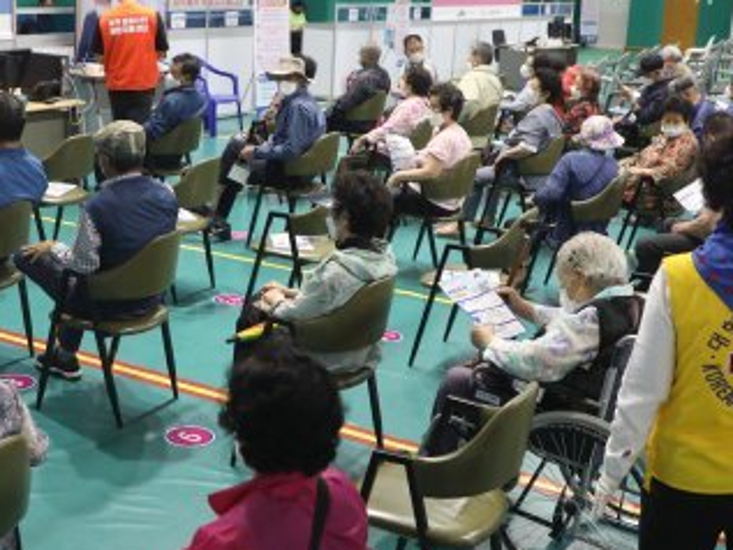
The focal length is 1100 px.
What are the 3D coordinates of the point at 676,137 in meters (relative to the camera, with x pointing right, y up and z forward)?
(1.86, 0.83, 6.63)

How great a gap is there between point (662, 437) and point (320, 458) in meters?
0.74

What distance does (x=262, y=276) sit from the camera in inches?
245

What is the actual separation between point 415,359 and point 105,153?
5.77ft

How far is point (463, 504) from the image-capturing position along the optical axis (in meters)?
3.03

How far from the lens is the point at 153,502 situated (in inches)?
145

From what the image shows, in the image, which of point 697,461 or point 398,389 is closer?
point 697,461

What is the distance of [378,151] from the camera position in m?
7.02

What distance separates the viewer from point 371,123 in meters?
8.69

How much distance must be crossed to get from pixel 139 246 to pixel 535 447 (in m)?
1.73

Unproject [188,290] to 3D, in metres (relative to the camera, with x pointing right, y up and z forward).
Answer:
(-0.97, -0.08, 5.92)

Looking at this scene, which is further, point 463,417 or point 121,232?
point 121,232

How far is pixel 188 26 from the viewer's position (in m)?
10.8

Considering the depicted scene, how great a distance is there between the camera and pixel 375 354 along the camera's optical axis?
3936mm

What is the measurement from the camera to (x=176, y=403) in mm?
4472

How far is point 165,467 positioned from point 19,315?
5.97ft

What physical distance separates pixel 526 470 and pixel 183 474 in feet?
4.01

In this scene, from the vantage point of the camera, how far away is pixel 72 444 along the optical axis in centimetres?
407

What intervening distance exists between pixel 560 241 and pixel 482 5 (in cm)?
947

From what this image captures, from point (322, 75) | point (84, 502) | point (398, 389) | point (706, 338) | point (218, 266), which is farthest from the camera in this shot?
point (322, 75)

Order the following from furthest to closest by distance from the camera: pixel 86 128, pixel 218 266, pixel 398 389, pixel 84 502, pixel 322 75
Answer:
pixel 322 75, pixel 86 128, pixel 218 266, pixel 398 389, pixel 84 502

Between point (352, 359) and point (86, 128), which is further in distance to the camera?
point (86, 128)

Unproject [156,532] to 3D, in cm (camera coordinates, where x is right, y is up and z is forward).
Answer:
(-67, -82, 351)
